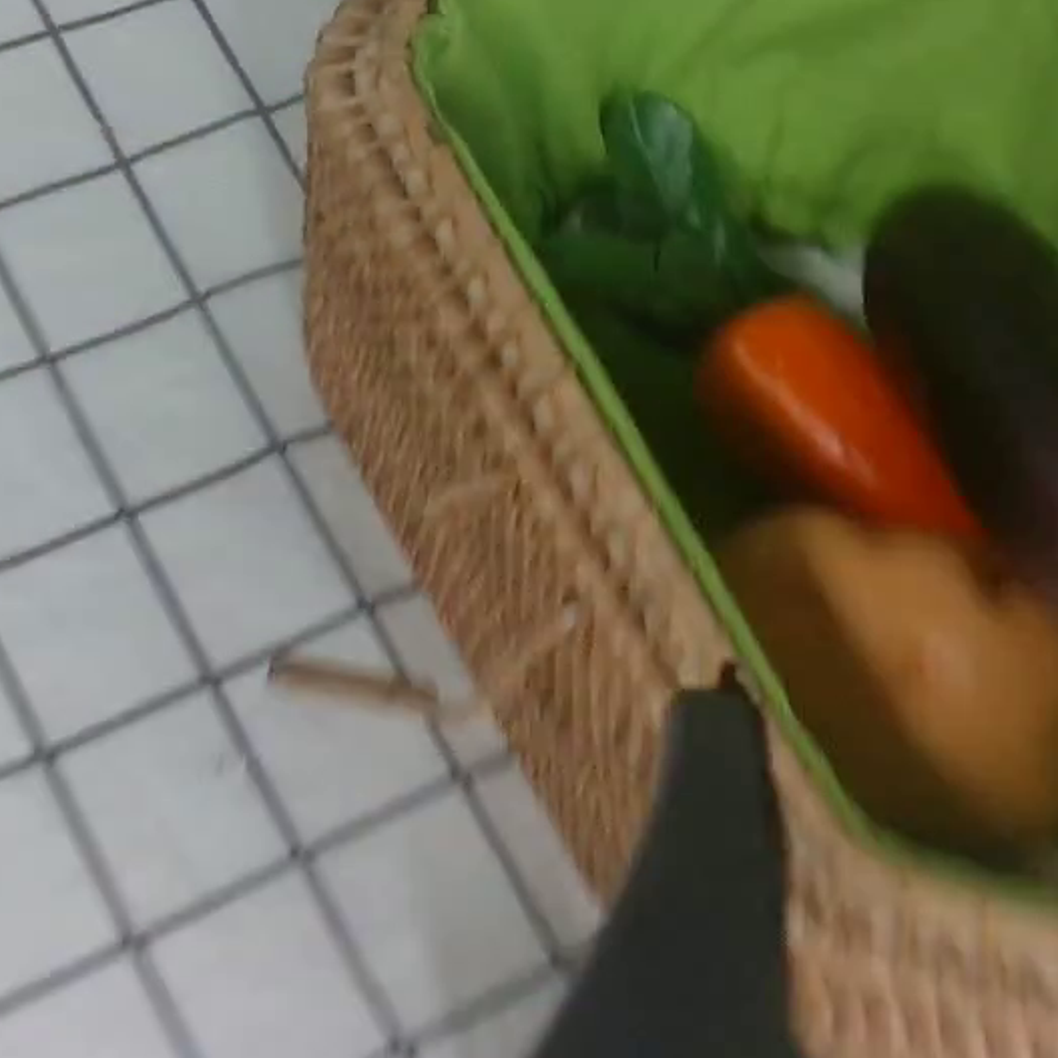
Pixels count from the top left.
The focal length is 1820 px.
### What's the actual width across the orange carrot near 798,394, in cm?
3.5 cm

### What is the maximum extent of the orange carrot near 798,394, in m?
0.072 m

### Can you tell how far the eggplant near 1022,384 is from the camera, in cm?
39.8 cm

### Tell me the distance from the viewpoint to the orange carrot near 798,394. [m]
0.426 m

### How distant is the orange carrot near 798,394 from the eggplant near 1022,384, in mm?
53 mm

